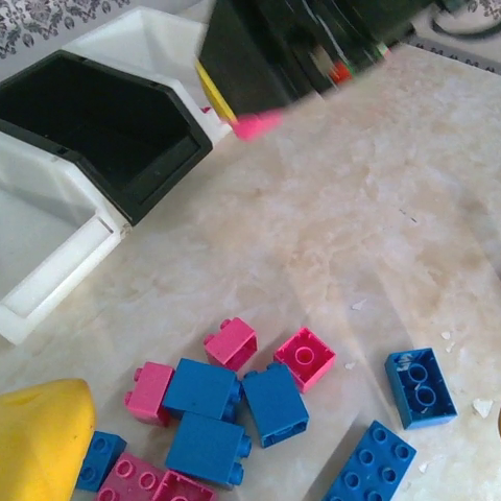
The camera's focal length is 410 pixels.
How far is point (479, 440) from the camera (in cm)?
27.5
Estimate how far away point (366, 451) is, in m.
0.249
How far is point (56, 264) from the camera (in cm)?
30.1
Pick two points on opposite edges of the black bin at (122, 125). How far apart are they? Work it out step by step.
Physical size ≈ 18.3 cm
Edges: (23, 71), (182, 176)
Size in pixels = √((182 - 23)² + (176 - 71)²) = 191 px
